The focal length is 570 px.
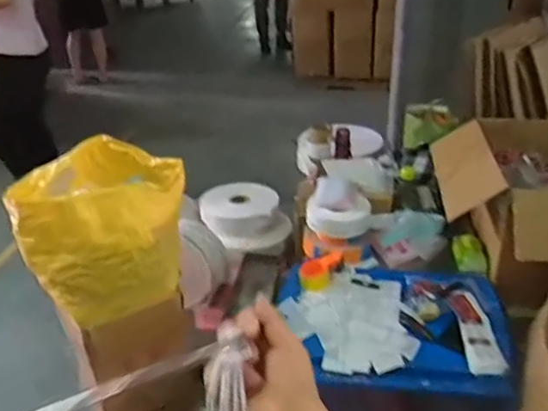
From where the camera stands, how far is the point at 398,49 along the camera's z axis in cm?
253.4

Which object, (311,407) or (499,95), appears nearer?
(311,407)

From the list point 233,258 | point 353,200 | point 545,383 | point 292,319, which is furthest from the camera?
point 233,258

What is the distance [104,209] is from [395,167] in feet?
3.659

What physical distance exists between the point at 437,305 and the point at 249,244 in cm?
103.7

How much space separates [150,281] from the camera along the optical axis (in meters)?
1.444

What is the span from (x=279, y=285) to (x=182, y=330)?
0.384m

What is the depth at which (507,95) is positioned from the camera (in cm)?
234.0

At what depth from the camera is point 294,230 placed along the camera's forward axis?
7.871 feet

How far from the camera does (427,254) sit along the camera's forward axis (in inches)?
76.41

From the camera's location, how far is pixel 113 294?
55.28 inches

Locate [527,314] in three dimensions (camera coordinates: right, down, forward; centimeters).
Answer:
(77.8, 33.4, 172.6)

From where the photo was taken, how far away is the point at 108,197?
132.1 centimetres

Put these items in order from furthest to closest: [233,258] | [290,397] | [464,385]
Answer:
[233,258], [464,385], [290,397]

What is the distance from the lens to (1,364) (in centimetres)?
167.9

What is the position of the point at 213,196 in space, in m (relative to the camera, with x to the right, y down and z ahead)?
(-0.254, -0.039, 2.442)

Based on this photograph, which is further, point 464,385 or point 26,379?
point 26,379

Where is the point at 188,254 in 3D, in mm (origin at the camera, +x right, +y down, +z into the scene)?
(-327, 187, 2228)

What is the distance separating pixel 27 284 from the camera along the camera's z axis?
1.730m

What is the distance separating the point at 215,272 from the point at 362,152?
1.123 metres

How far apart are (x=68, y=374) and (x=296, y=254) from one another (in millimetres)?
1032

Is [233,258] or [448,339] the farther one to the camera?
[233,258]

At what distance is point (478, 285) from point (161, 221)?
94.1cm
